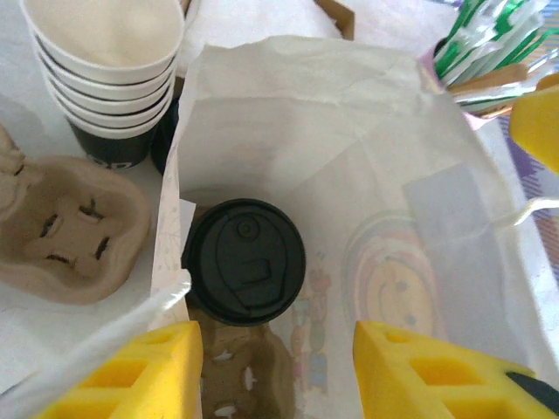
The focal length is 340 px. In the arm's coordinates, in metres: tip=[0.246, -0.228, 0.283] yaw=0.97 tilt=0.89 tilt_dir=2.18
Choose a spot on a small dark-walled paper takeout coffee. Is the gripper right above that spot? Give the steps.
Small dark-walled paper takeout coffee: pixel (244, 263)
Going straight down, the gripper lands at: (161, 339)
Offset right in the picture ≈ 0.031 m
Offset up in the picture ≈ 0.047 m
Picture right, in the arm's axes = (cos(yaw), sin(yaw)) = (cos(0.97), sin(0.97)) = (0.565, 0.825)
Picture up, in the arm's axes = (-sin(yaw), cos(yaw)) = (-0.825, 0.565)
Move = offset right · picture right + offset up · picture up = 0.031 · (0.565, 0.825) + 0.047 · (-0.825, 0.565) = (-0.021, 0.052) m
Target = tip + move = (0.246, -0.228) + (-0.021, 0.052) = (0.225, -0.176) m
Distance to move = √((-0.021)² + 0.052²) = 0.056 m
Lined up (within 0.02 m)? 0.056 ≥ 0.02, so no
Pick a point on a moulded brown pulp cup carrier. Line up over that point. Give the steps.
Moulded brown pulp cup carrier: pixel (75, 231)
Going straight down, the gripper lands at: (161, 339)
Offset right in the picture ≈ -0.084 m
Offset up in the picture ≈ 0.087 m
Picture right, in the arm's axes = (cos(yaw), sin(yaw)) = (cos(0.97), sin(0.97)) = (0.565, 0.825)
Picture up, in the arm's axes = (-sin(yaw), cos(yaw)) = (-0.825, 0.565)
Move = offset right · picture right + offset up · picture up = -0.084 · (0.565, 0.825) + 0.087 · (-0.825, 0.565) = (-0.119, -0.020) m
Target = tip + move = (0.246, -0.228) + (-0.119, -0.020) = (0.127, -0.248) m
Distance to move = √((-0.119)² + (-0.020)²) = 0.121 m
Lined up before moving (within 0.02 m)? 0.121 ≥ 0.02, so no
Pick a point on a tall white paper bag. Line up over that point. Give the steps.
Tall white paper bag: pixel (288, 113)
Going straight down, the gripper lands at: (161, 339)
Offset right in the picture ≈ 0.029 m
Offset up in the picture ≈ 0.115 m
Picture right, in the arm's axes = (cos(yaw), sin(yaw)) = (cos(0.97), sin(0.97)) = (0.565, 0.825)
Picture up, in the arm's axes = (-sin(yaw), cos(yaw)) = (-0.825, 0.565)
Move = offset right · picture right + offset up · picture up = 0.029 · (0.565, 0.825) + 0.115 · (-0.825, 0.565) = (-0.078, 0.089) m
Target = tip + move = (0.246, -0.228) + (-0.078, 0.089) = (0.168, -0.139) m
Distance to move = √((-0.078)² + 0.089²) = 0.118 m
Lined up before moving (within 0.02 m)? 0.118 ≥ 0.02, so no
